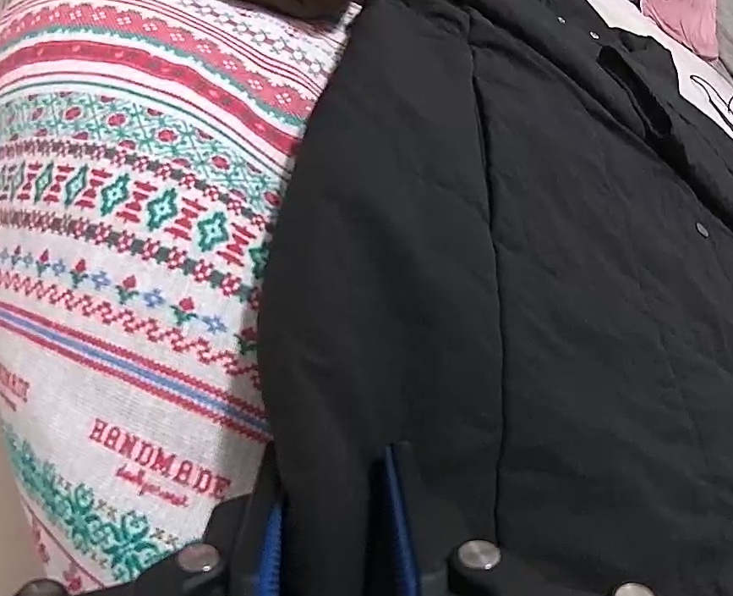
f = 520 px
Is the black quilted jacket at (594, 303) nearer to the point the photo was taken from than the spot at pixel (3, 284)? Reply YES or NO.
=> NO
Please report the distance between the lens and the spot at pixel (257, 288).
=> 13.4 centimeters
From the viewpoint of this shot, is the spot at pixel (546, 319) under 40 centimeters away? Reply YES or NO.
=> YES
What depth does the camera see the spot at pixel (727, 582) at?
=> 13.8 centimeters
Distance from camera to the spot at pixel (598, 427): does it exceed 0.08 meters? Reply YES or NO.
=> YES
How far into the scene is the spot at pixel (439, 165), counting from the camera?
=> 18.6 centimeters
